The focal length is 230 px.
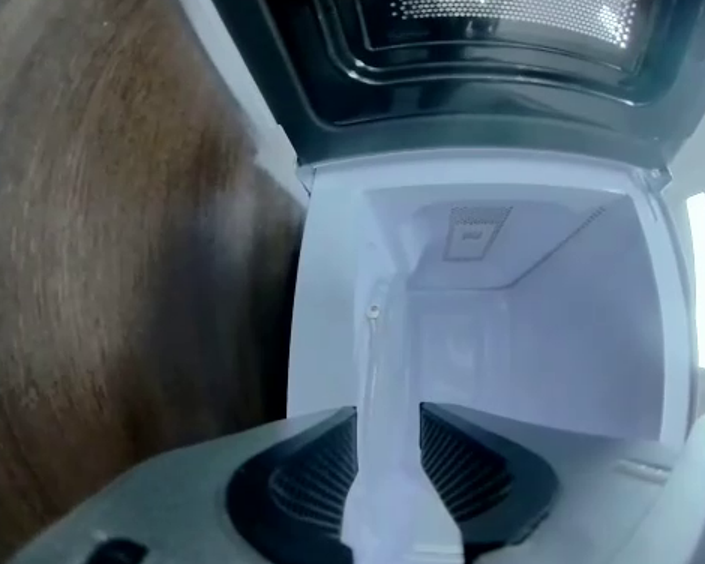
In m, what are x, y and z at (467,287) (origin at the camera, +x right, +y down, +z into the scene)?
(0.179, 0.007, 0.326)

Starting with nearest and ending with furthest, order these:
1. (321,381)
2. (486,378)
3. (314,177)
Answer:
(321,381), (314,177), (486,378)

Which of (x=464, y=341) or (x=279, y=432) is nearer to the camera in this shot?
(x=279, y=432)

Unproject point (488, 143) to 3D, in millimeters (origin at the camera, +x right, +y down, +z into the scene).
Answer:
(69, -75, 97)

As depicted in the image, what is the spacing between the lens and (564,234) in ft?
0.503

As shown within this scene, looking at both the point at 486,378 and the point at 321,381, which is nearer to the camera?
the point at 321,381

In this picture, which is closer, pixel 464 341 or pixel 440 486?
pixel 440 486

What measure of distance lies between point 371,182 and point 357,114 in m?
0.039

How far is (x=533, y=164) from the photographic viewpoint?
0.319 ft

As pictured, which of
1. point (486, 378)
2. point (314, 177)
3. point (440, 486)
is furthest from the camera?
point (486, 378)

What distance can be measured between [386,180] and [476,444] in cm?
13.1

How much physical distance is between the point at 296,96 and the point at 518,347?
1.197ft

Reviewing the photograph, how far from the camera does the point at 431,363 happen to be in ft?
1.063

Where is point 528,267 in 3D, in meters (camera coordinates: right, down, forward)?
(0.220, -0.021, 0.235)

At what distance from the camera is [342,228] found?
12.6cm

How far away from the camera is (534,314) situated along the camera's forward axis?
230 mm

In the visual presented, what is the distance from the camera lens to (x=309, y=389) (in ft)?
0.355

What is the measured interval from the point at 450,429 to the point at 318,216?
4.88 inches

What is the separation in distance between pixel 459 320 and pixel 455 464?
0.980 feet

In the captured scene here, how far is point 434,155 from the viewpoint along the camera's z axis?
0.113 m

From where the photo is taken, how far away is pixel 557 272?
0.601 feet

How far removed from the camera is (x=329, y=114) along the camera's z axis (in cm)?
9.9

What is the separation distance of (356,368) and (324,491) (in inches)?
2.21
